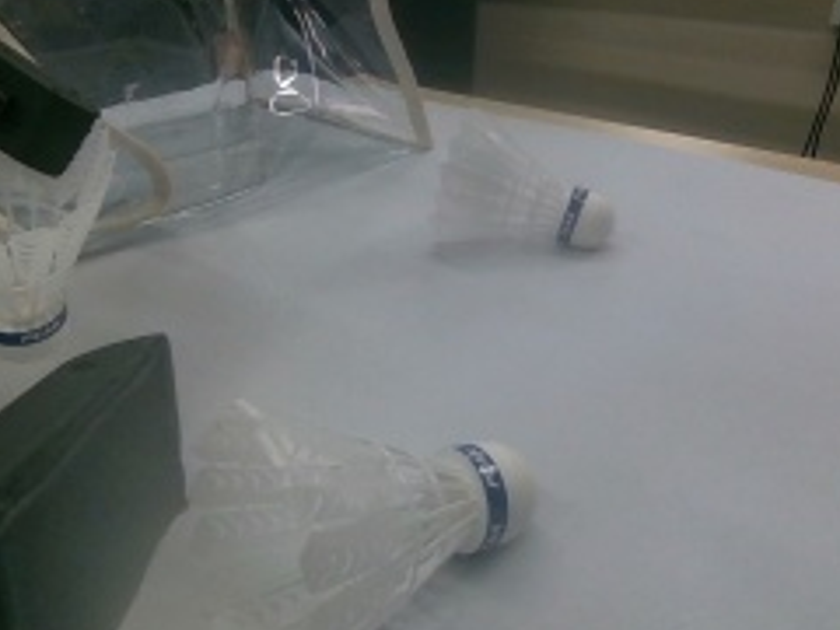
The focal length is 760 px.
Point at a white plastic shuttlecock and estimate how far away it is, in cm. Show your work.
Pixel: (502, 201)
Endpoints: (441, 179), (584, 187)
Size in pixels = √((584 - 441)² + (187 - 179)²) = 143 px
Actual size ≈ 6.5 cm
Distance = focal length · actual size / size in pixels = 760 · 6.5 / 143 = 34.5 cm
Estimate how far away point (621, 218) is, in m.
0.377
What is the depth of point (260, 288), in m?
0.322
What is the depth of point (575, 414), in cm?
24.0
